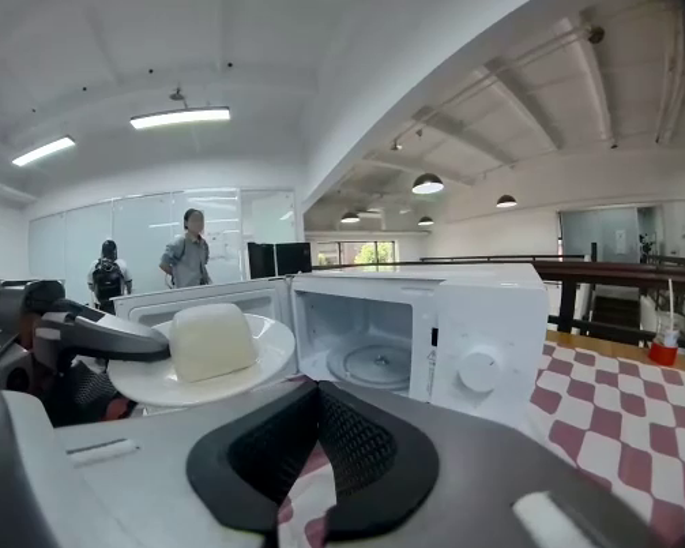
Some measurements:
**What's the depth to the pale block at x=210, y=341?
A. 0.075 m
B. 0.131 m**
B.

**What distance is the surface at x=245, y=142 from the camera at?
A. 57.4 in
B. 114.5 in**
B.

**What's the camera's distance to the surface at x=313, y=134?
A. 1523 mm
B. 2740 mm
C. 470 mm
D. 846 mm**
B.

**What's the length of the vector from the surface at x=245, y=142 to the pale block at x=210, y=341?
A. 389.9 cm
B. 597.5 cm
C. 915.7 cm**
A.

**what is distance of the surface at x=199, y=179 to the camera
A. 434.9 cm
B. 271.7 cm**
B.

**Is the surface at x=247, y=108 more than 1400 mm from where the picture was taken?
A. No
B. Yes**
B.

